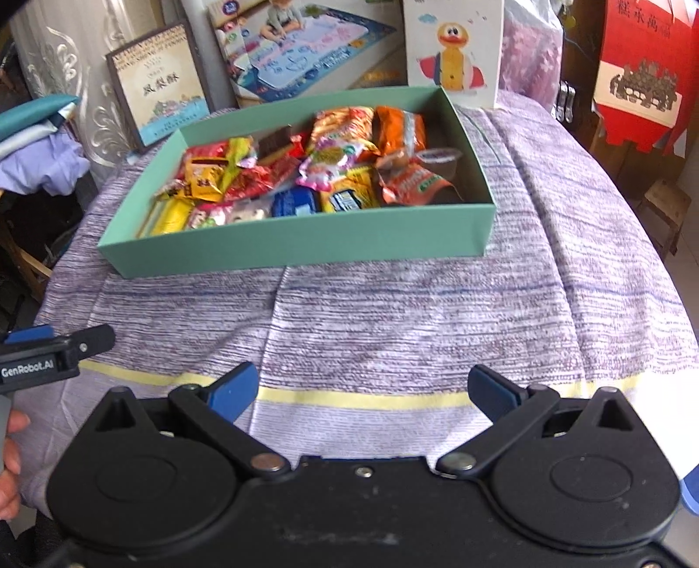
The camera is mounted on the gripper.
| the teal box at (297, 245) depth from viewpoint | 25.8 cm |
| less depth (point (511, 220) vs point (413, 202)) | Point (413, 202) |
| point (285, 148) rearward offset from point (402, 402) | 13.6 cm |
